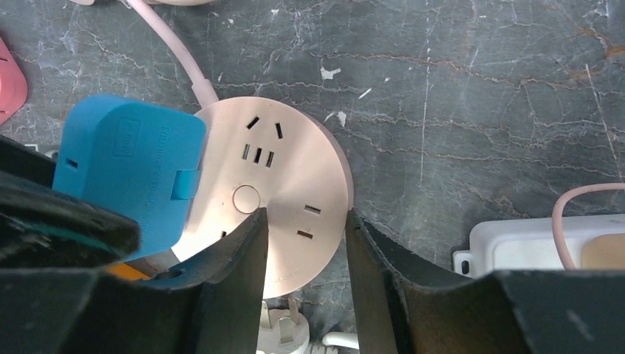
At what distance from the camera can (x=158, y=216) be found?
139 mm

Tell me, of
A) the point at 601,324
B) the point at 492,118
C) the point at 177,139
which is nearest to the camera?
the point at 601,324

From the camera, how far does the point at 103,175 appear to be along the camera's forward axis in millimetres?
111

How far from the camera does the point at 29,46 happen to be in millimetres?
210

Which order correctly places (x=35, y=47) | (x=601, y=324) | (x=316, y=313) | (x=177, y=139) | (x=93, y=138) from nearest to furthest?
(x=601, y=324)
(x=93, y=138)
(x=177, y=139)
(x=316, y=313)
(x=35, y=47)

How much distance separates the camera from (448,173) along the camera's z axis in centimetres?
16.4

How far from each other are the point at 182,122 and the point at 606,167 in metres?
0.197

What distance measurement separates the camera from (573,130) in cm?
15.1

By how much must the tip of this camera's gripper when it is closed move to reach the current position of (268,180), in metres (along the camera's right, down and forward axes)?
(-0.019, -0.016, 0.003)

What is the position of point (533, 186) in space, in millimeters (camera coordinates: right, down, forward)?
(110, 4, 156)

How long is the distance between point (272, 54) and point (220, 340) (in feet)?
0.498

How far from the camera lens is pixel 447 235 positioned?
0.166 meters

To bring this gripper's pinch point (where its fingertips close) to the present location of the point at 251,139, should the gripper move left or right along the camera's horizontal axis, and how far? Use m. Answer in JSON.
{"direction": "left", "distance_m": 0.027}

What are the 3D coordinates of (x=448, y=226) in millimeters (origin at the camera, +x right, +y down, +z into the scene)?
(72, 25, 166)

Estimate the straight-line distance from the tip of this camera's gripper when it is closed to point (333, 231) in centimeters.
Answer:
1.5

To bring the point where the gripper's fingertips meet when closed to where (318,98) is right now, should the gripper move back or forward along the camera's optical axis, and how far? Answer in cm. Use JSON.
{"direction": "forward", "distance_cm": 2.5}

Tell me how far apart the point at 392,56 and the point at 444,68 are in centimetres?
2.7

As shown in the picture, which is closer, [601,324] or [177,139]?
[601,324]

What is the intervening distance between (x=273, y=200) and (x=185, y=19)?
12.3cm

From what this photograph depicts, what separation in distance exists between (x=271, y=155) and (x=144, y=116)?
0.056 metres

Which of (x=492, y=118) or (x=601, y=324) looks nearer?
(x=601, y=324)

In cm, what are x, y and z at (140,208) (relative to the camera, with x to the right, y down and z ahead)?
(-7.0, 1.2, 12.9)

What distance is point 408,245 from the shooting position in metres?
0.170

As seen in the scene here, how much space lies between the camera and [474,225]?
16.3 centimetres

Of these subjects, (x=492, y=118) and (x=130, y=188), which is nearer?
(x=130, y=188)

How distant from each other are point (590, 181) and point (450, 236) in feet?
0.227

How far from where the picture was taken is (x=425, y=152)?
0.165m
